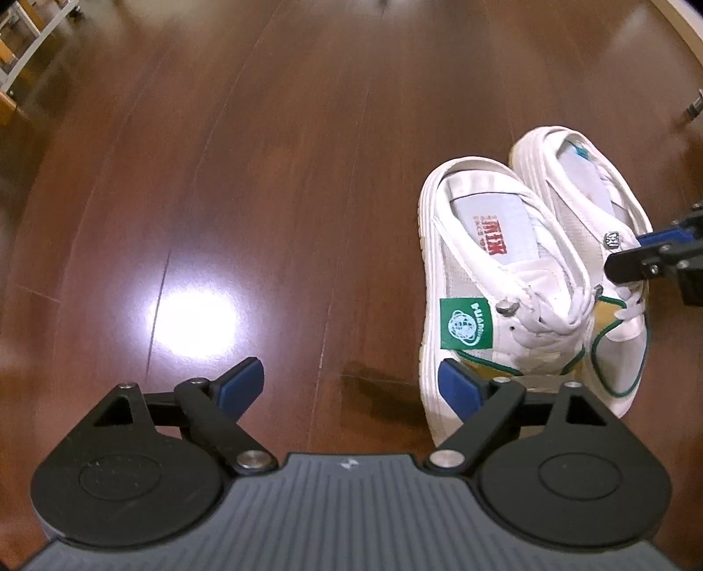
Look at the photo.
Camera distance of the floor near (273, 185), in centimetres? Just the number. 29.1
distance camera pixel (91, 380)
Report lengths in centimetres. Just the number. 25.0
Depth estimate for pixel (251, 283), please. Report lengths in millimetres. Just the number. 274
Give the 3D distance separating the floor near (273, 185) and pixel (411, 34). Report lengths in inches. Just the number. 11.3
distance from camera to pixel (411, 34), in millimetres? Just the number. 338
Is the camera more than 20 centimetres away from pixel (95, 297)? Yes
